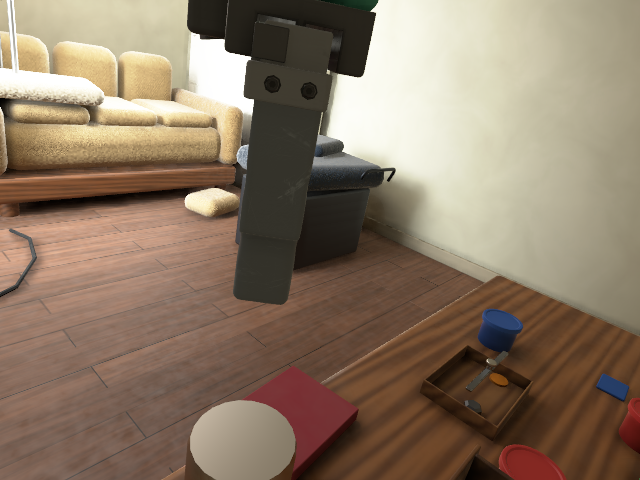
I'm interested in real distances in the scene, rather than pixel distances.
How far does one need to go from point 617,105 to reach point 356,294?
5.810ft

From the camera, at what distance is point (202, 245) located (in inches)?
109.31

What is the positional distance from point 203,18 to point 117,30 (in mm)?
5002

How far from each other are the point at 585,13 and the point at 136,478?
9.896ft

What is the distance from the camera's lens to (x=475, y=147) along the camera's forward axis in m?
2.936

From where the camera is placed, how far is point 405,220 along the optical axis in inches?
133.63

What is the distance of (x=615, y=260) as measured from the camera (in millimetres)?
2507

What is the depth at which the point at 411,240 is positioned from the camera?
3.354m

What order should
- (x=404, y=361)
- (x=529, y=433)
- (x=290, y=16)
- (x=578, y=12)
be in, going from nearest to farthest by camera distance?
(x=290, y=16) < (x=529, y=433) < (x=404, y=361) < (x=578, y=12)

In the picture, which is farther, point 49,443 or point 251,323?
point 251,323

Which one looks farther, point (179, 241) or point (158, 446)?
point (179, 241)

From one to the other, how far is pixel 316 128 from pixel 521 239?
3003 millimetres

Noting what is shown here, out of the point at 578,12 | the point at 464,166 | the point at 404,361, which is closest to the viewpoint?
the point at 404,361

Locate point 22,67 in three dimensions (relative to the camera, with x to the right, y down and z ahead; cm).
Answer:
(-207.6, -120.4, 303.7)

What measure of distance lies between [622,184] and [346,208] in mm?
1568

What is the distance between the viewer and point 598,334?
0.969 metres

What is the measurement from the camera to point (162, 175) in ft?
10.732

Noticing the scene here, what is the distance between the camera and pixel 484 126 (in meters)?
2.873

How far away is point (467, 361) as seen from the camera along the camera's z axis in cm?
77.4

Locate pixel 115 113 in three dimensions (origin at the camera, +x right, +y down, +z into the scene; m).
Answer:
(-1.405, -0.869, 2.990)

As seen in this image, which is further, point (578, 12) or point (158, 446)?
point (578, 12)

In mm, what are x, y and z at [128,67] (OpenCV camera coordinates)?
(-1574, -1418, 3577)

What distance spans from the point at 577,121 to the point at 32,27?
4377 mm
